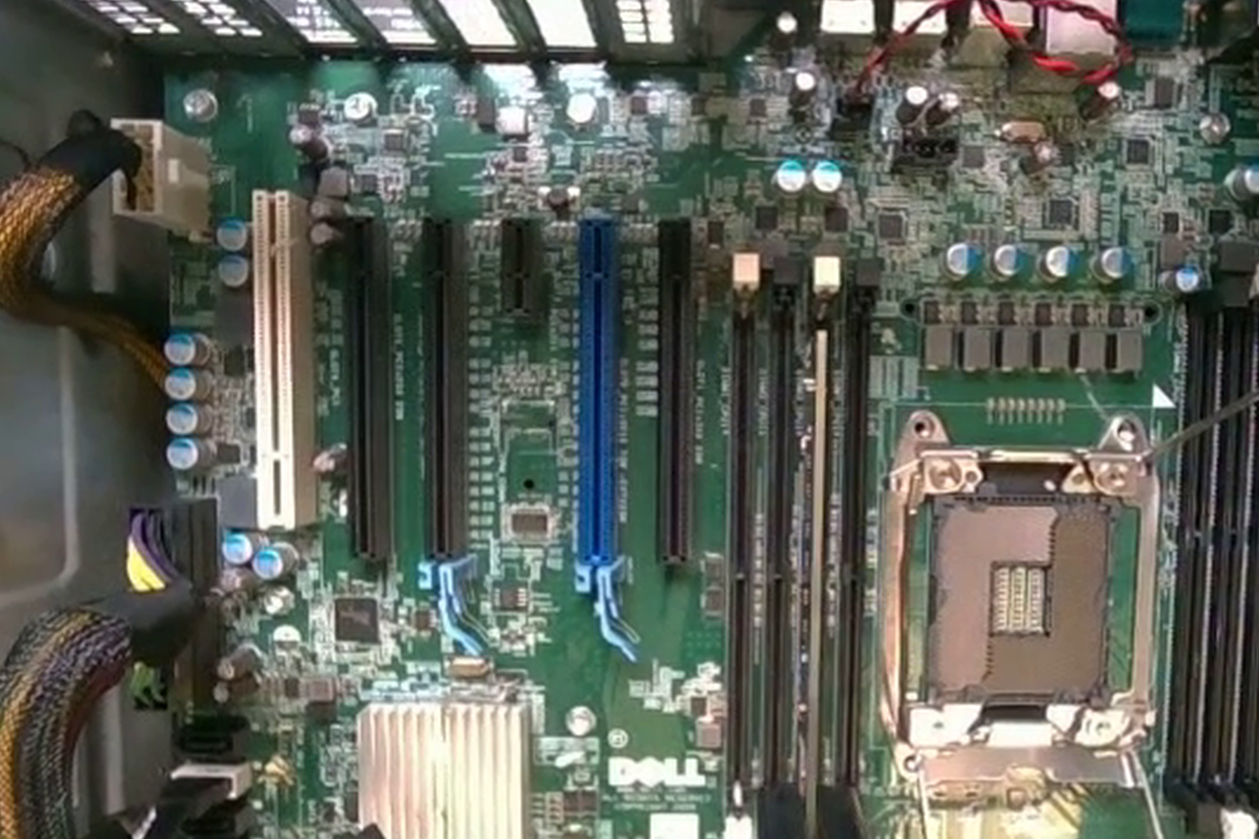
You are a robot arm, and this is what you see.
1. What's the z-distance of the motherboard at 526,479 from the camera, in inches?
9.9 in
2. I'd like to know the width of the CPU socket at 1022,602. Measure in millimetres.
77 mm
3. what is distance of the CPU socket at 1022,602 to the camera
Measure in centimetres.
25.7 cm
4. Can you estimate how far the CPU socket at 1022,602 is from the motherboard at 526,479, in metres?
0.140 m
